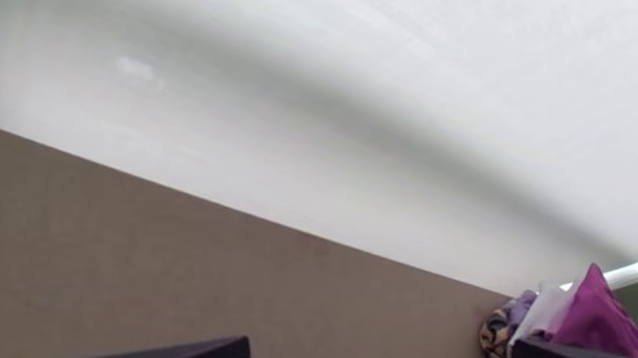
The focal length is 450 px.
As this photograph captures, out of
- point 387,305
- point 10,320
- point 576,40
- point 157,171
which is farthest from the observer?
point 387,305

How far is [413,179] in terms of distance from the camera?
1.858 ft

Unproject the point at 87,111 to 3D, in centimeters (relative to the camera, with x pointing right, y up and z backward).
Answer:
(-24.5, 7.7, -42.0)

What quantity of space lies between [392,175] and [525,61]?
229mm

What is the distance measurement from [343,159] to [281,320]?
20.0cm

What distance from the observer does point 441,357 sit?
0.547m

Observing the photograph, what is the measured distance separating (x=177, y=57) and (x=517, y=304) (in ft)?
1.897

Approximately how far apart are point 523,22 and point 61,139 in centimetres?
45.8

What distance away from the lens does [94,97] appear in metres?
0.420

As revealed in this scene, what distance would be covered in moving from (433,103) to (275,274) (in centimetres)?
24.4

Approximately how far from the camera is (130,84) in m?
0.416

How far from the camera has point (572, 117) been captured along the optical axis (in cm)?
44.9

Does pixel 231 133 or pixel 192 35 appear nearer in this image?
pixel 192 35

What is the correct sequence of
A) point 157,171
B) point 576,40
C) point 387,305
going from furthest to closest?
point 387,305 → point 157,171 → point 576,40

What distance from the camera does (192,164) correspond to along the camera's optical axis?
0.465m

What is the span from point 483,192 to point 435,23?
0.321m

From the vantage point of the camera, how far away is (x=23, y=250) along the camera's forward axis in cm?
31.7

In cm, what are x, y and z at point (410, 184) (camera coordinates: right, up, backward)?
(11.9, -0.7, -57.1)

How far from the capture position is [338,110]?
0.463 meters

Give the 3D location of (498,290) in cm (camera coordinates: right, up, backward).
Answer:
(30.0, -18.5, -68.8)

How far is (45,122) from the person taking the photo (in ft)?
1.337

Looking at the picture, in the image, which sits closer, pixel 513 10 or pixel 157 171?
pixel 513 10

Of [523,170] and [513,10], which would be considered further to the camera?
[523,170]
